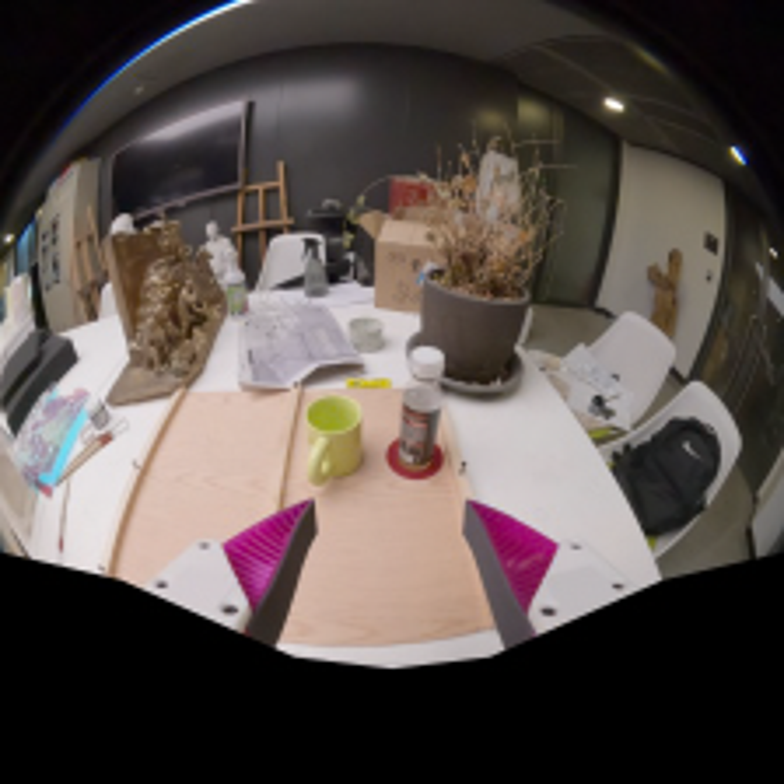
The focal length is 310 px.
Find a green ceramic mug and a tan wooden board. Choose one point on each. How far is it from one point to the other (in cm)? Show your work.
Green ceramic mug: at (334, 435), depth ≈ 38.1 cm
Tan wooden board: at (211, 474), depth ≈ 41.2 cm
Offset across the image ≈ 22.8 cm
Depth offset = 41.2 - 38.1 = 3.1 cm
Straight-line distance = √(offset across the image² + depth offset²) = √(22.8² + 3.1²) = 23.0 cm
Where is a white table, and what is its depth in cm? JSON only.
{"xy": [561, 439], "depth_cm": 52.6}
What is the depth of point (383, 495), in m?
0.420
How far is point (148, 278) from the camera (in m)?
0.568
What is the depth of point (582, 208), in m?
2.520
